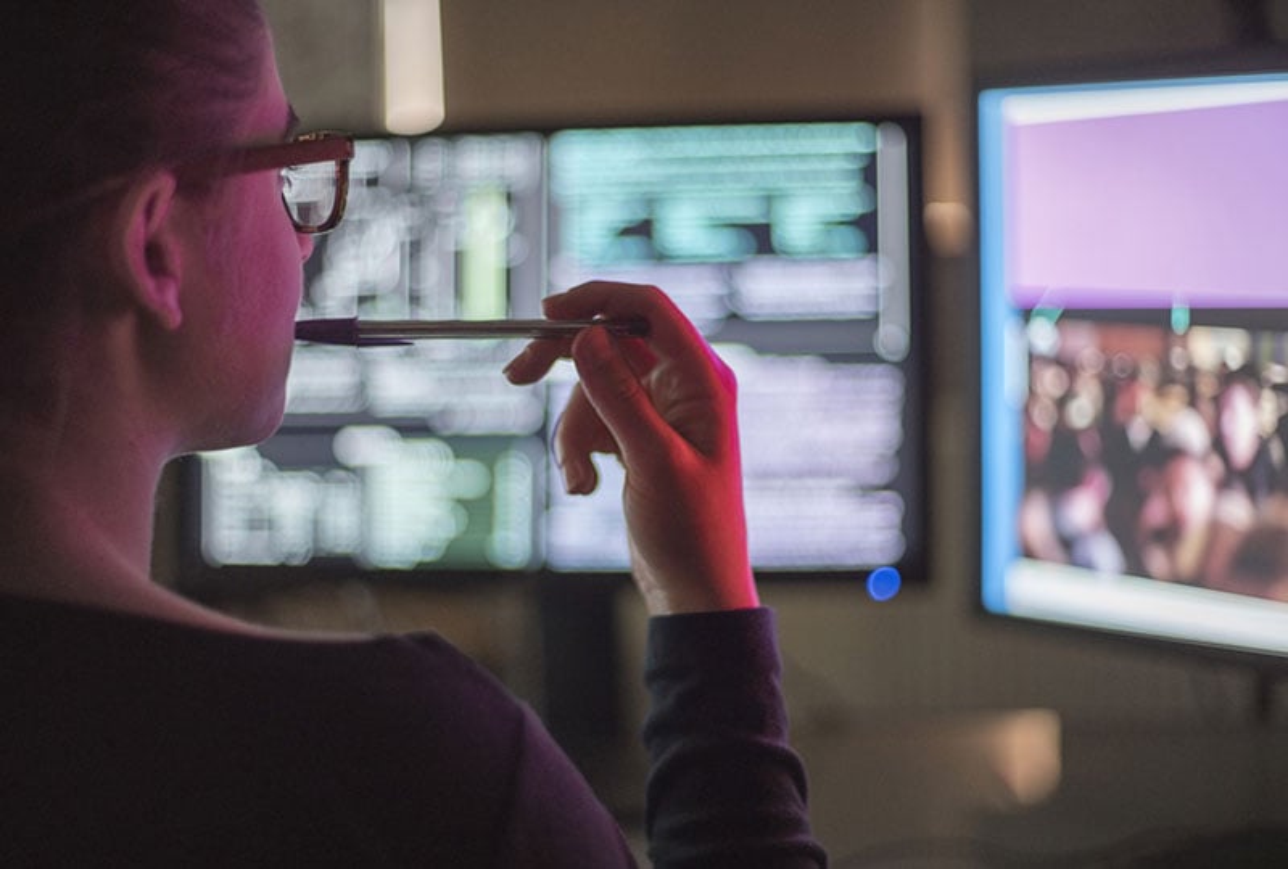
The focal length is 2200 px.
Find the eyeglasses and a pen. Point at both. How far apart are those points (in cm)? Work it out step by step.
Eyeglasses: pixel (298, 174), depth ≈ 92.7 cm
Pen: pixel (449, 330), depth ≈ 99.2 cm
Offset in the image plane ≈ 8.6 cm
Depth offset = 99.2 - 92.7 = 6.5 cm
Total distance = √(offset in the image plane² + depth offset²) = √(8.6² + 6.5²) = 10.8 cm
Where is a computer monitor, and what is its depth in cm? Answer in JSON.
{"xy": [556, 227], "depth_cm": 146.1}
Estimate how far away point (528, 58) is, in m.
1.60
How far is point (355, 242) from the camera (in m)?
1.49
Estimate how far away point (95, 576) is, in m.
0.78
